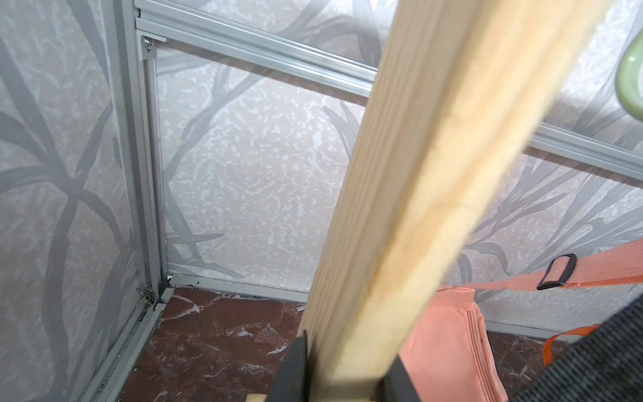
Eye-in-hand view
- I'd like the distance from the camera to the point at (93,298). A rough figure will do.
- 0.40 m
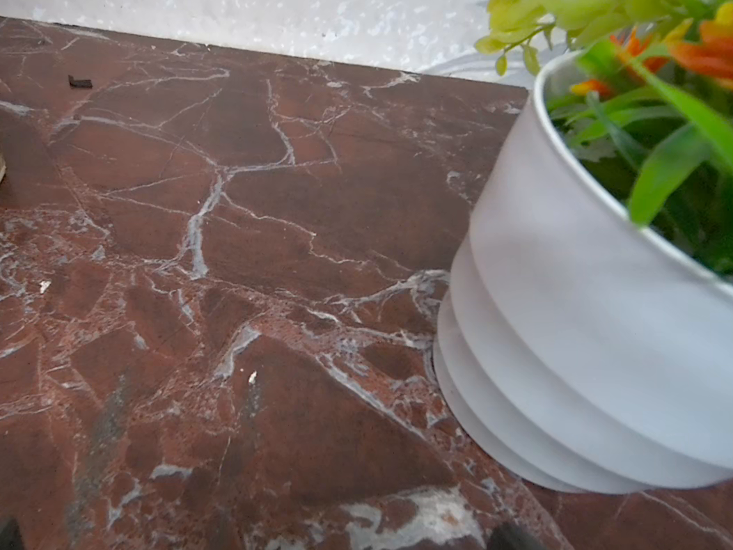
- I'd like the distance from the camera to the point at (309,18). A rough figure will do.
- 0.40 m
